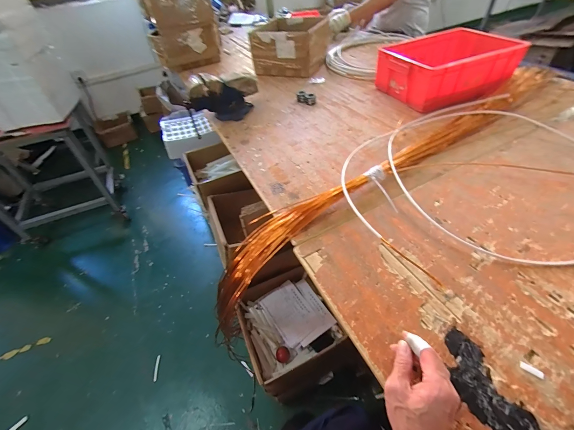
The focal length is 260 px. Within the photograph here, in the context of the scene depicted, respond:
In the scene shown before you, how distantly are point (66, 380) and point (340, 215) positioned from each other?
1.384 metres

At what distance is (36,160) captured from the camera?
5.166 ft

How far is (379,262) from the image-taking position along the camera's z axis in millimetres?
519

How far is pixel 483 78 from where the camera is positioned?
92.4 centimetres

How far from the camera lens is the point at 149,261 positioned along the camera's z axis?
4.839 ft

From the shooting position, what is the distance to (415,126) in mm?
841

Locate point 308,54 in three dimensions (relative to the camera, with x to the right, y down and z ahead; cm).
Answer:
(10.1, -74.7, 120.5)

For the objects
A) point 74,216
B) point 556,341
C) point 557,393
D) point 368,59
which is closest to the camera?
point 557,393

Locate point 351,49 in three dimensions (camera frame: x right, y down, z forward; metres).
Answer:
(0.361, -0.925, 1.456)

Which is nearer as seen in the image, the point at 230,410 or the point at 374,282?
the point at 374,282

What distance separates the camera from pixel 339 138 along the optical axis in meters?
0.865

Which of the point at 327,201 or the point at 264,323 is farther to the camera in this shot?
the point at 264,323

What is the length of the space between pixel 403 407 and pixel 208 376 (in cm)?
100.0

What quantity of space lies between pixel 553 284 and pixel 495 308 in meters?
0.123

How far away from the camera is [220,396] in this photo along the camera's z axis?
1.042 meters

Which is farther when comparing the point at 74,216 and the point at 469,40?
the point at 74,216

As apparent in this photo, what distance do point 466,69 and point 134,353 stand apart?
172.0cm

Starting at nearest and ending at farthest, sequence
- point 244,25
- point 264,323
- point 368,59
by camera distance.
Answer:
point 264,323
point 368,59
point 244,25

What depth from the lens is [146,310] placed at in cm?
129.1

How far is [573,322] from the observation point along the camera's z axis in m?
0.414

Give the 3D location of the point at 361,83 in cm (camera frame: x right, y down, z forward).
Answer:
(33.2, -58.6, 116.0)

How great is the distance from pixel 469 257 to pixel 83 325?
1.599 m

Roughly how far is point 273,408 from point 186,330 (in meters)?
0.518
